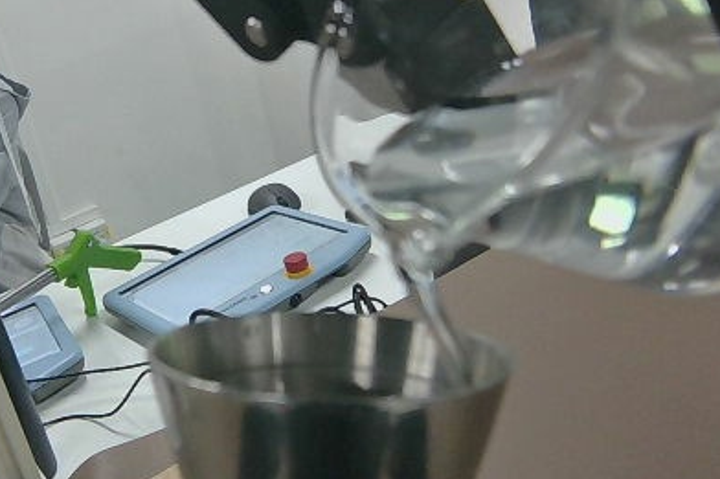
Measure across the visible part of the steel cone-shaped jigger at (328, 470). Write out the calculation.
Physical size ≈ 3.9 cm
Opposite edges: (180, 470), (478, 470)
Size in the image = 478 - 180 = 298 px
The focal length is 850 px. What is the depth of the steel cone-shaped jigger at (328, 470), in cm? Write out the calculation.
Distance = focal length · physical size / size in the image = 850 · 3.9 / 298 = 11.1 cm
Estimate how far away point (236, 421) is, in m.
0.105
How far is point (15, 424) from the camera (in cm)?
55.7
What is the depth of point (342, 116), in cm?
15.3
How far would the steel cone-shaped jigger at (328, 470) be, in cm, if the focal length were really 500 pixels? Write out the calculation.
Distance = focal length · physical size / size in the image = 500 · 3.9 / 298 = 6.5 cm
